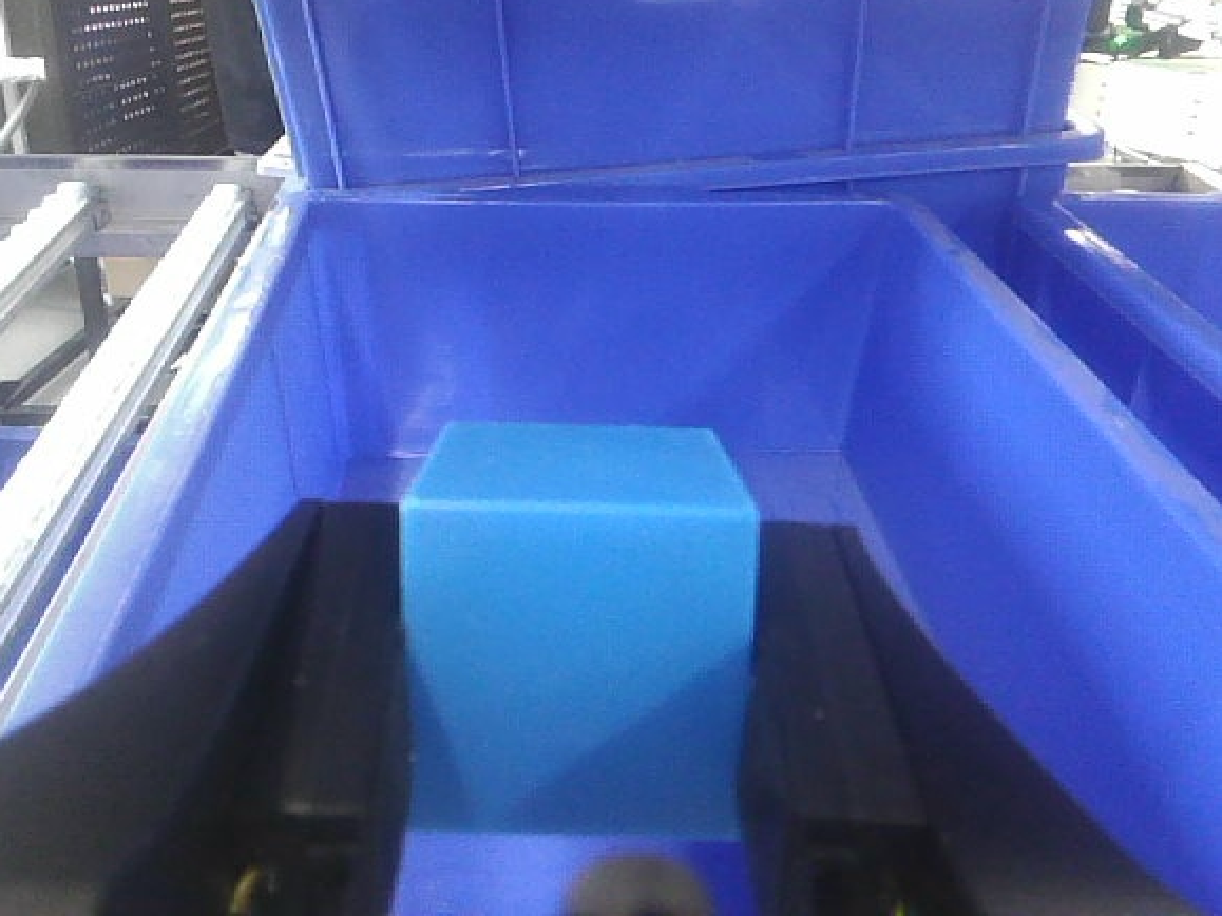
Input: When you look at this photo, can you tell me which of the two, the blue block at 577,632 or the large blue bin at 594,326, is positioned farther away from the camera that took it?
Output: It's the large blue bin.
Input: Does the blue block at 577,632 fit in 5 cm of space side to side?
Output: Yes
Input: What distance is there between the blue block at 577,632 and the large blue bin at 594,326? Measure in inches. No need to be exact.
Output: Estimated: 19 in.
